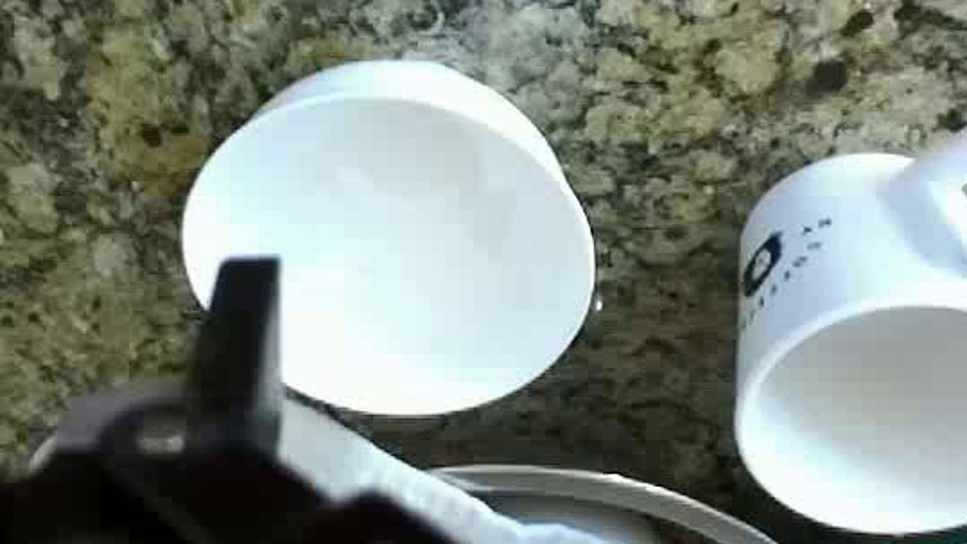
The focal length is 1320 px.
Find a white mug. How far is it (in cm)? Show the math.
Pixel: (871, 254)
Edge pixels: (908, 531), (917, 156)
Apparent span = sqrt((917 - 908)^2 + (531 - 156)^2) = 375 px
Real span: about 11.6 cm
Depth = focal length * real span / apparent span = 1320 * 11.6 / 375 = 40.8 cm
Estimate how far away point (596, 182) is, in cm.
45.8
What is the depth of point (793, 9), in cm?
41.1
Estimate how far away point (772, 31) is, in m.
0.416
